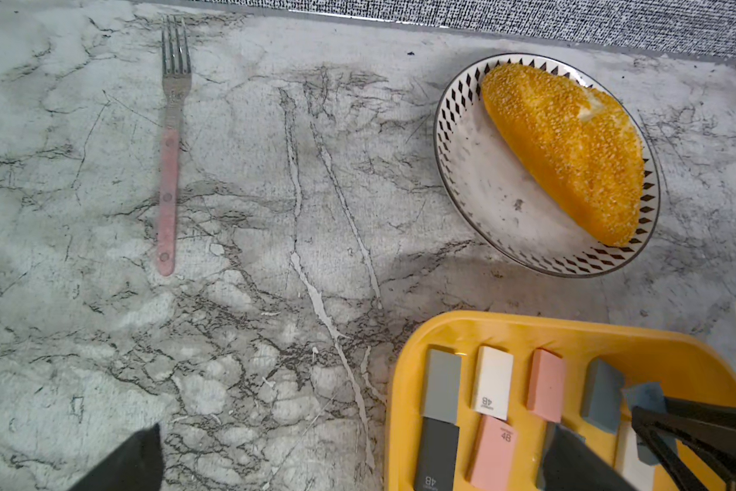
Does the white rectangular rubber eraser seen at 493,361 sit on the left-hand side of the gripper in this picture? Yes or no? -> No
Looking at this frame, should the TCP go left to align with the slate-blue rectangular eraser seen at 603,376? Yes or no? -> No
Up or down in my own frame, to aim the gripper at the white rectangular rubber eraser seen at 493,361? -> Move the gripper down.
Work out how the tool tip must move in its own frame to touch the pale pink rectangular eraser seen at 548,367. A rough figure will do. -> Move the gripper 6 inches right, 5 inches down and 6 inches forward.
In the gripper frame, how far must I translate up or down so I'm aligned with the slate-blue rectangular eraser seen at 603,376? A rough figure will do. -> Move the gripper 6 inches down.
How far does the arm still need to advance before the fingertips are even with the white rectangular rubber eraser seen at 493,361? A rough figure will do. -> Approximately 6 inches.
